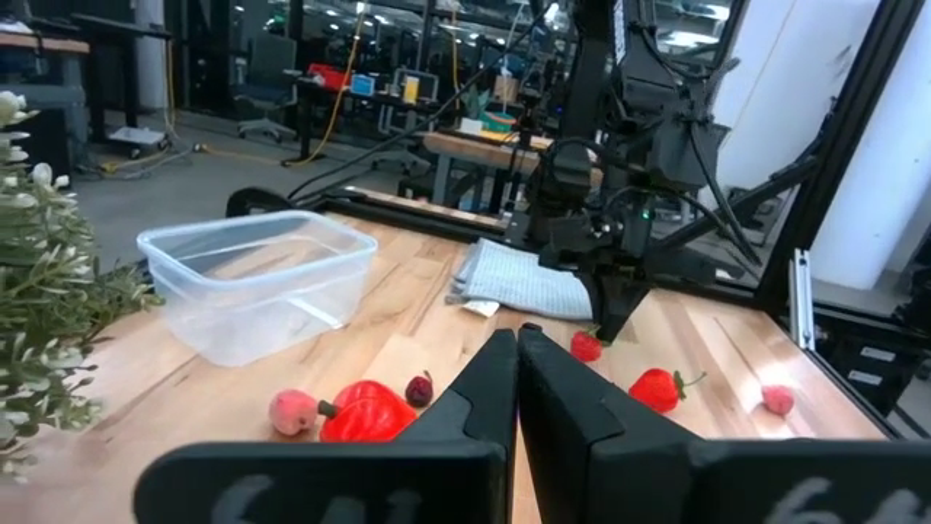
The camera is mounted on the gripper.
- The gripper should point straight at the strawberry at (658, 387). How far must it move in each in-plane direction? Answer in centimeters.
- right by 15.8 cm and down by 19.1 cm
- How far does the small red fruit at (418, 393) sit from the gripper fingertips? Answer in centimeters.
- 28.6 cm
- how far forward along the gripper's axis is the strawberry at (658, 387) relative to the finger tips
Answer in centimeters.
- 26.6 cm
